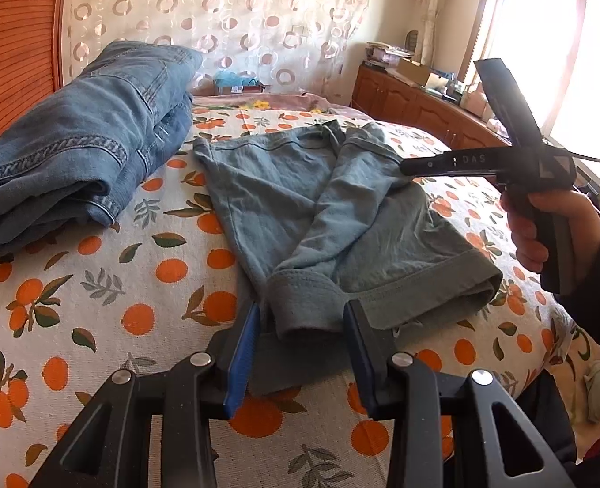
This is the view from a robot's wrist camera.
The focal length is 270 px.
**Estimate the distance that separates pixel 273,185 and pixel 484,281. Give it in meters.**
It comes to 0.183 m.

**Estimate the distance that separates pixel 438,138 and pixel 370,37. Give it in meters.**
It comes to 1.159 m.

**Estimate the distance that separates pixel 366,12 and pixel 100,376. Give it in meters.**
It comes to 2.533 m.

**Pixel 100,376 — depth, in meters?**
Approximately 0.104 m.

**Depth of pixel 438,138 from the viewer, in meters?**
About 1.450 m from the camera.

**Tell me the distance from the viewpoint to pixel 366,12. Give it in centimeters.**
I'd estimate 157.8 cm.

